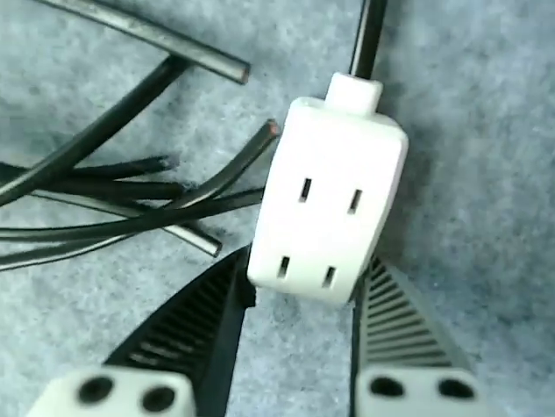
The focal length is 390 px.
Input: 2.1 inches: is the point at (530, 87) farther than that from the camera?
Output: yes
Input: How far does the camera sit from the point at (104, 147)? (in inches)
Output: ~4.9 inches
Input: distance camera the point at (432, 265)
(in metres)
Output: ~0.126 metres
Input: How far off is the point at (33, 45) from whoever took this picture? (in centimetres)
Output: ~11.5 centimetres
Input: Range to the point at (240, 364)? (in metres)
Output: ~0.150 metres
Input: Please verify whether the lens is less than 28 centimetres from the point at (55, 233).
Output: yes
